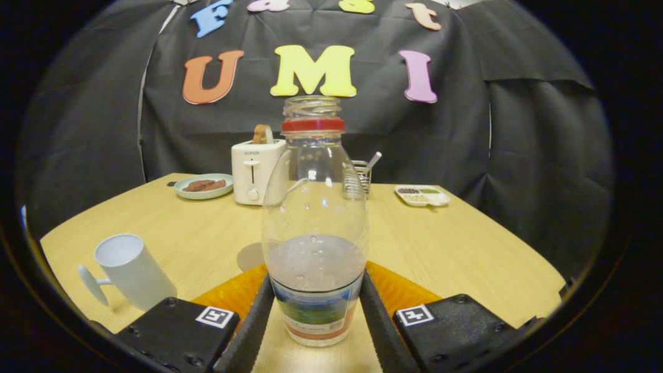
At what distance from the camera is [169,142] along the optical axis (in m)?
0.750

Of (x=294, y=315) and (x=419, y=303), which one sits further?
(x=294, y=315)

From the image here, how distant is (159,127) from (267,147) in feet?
2.704

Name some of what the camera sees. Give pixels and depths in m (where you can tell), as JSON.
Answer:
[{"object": "orange coaster", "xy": [403, 289], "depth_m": 0.099}, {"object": "white toaster", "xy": [255, 173], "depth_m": 0.447}, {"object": "white cup", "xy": [132, 271]}, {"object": "small divided tray", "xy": [422, 194], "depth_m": 0.556}, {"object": "wire rack", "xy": [361, 177]}]

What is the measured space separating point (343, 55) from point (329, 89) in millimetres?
205

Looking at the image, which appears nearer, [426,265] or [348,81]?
[426,265]

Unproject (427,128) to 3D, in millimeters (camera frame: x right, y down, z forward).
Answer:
(406, -272, 755)

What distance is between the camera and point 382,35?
66.6 cm

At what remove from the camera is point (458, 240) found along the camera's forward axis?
0.329 meters

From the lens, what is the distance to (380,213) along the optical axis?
448mm

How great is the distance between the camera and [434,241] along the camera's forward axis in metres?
0.332

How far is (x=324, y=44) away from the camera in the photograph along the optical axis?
684 mm

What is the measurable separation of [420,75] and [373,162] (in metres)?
0.572

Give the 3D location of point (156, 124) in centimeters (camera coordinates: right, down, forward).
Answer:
(-90.4, -37.0, 72.5)

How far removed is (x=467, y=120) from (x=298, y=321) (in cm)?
100.6

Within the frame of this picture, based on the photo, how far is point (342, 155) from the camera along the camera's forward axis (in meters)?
0.103

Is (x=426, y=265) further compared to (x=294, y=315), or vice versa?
(x=426, y=265)

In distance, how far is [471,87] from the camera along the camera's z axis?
2.289 feet
